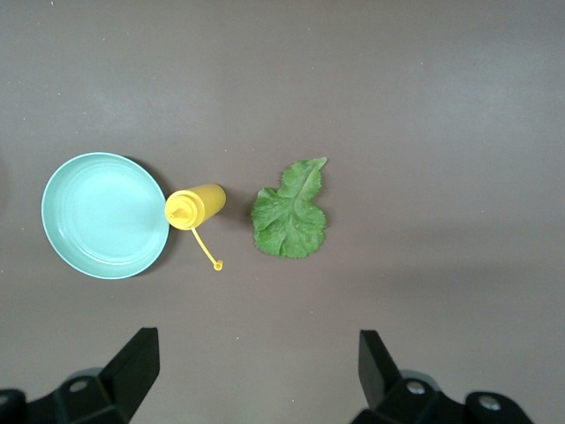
Q1. What depth does the camera see the surface at (416, 137) at (meters)?
A1. 0.514 m

Q2. Would you say the surface at (233, 299) sits under 0.7 m away from the camera? Yes or no?
A2. Yes

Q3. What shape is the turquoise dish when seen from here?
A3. It is round.

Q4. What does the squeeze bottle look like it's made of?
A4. Yellow plastic

Q5. How distant is the lettuce at (290, 212) from the surface at (195, 349) (meters)?
A5. 0.292 m

Q6. Tell me if the lettuce at (290, 212) is nearer to the camera than 0.25 m. Yes or no?
A6. No

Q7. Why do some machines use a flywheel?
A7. A flywheel stores rotational energy and helps keep the machine's speed steady.

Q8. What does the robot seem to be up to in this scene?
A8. It seems to be getting ready to pick up or arrange the items on the surface, though nothing is gripped yet.

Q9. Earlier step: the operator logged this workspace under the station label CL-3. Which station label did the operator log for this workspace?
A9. CL-3

